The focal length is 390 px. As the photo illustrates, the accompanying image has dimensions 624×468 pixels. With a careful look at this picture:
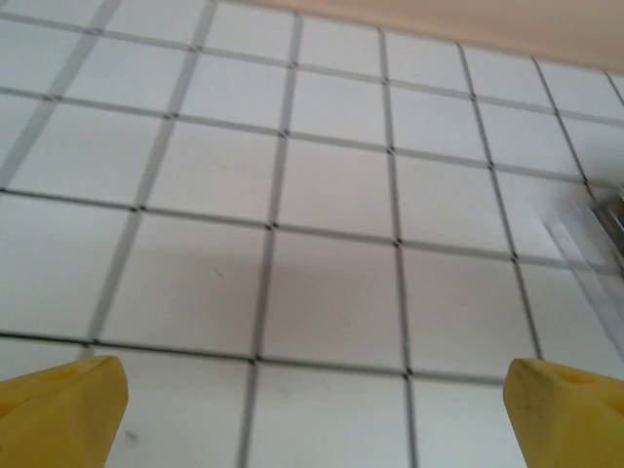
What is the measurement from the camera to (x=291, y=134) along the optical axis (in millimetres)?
349

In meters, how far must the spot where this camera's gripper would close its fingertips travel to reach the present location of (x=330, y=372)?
0.16

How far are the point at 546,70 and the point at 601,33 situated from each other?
0.288ft

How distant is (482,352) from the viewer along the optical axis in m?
0.27

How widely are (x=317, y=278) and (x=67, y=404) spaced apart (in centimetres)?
21.1

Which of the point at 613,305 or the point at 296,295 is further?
the point at 613,305

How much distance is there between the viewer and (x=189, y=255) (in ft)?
0.89

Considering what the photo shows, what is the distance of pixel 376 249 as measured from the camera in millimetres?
299

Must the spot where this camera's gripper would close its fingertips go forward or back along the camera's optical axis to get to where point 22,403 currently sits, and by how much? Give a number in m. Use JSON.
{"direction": "back", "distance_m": 0.025}

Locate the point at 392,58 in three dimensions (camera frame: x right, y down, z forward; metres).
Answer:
(0.093, -0.201, 0.435)

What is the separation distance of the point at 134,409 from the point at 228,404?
5.3cm

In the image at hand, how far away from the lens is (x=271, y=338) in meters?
0.25

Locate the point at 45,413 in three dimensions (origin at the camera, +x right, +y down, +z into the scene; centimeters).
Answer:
(-4.7, 3.1, 6.7)

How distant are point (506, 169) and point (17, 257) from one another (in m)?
0.41

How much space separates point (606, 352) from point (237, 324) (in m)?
0.27

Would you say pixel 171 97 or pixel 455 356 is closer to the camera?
pixel 455 356

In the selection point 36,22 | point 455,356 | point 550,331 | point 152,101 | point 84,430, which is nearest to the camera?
point 84,430

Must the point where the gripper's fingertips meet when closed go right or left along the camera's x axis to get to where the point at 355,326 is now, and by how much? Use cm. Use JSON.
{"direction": "right", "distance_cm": 2.9}

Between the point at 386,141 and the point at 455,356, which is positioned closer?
the point at 455,356

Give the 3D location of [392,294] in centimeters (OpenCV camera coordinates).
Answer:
(6.0, 4.3, 28.0)

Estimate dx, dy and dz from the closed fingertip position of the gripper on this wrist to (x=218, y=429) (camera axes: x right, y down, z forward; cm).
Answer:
(-5.4, 7.6, 12.5)

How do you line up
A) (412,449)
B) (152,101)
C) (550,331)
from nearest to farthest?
(412,449) → (550,331) → (152,101)

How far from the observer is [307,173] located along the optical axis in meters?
0.33

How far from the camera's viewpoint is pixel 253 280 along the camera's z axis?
270 millimetres

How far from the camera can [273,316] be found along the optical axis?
25.9 centimetres

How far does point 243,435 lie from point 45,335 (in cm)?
13.3

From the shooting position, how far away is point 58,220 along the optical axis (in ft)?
0.89
